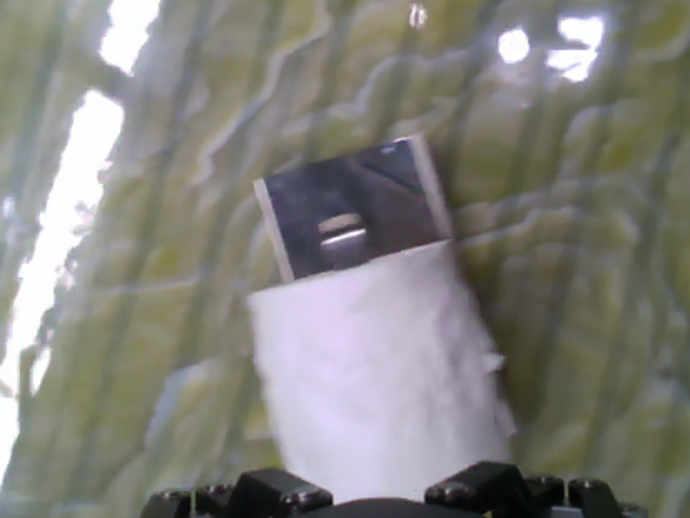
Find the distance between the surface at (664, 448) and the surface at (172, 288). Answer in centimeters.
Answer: 29.6 cm
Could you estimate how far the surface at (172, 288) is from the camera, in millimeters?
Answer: 442 mm
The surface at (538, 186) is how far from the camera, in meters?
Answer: 0.431 m
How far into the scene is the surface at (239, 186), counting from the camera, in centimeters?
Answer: 44.3 cm
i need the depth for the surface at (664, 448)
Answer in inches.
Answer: 16.5 in
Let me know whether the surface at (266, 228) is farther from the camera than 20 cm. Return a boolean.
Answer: true
